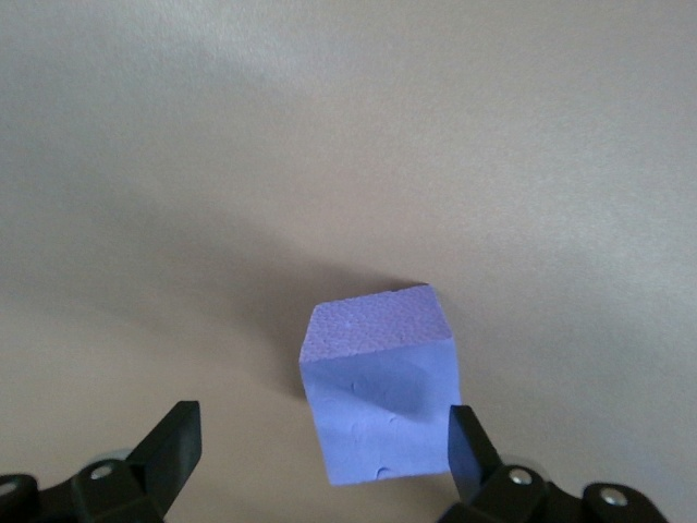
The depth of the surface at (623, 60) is 17.9 centimeters.
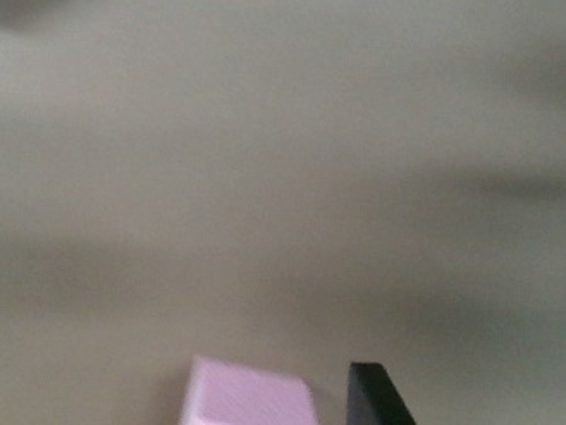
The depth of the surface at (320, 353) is 37.0 centimeters.
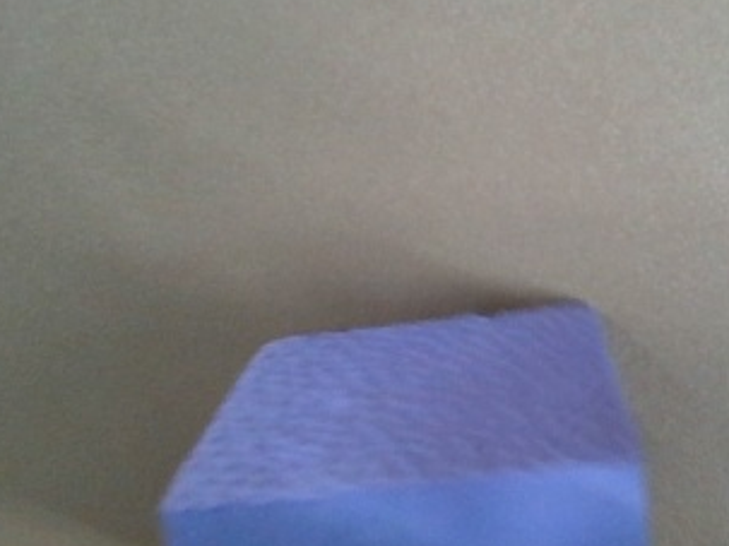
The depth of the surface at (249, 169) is 16.3 centimeters.
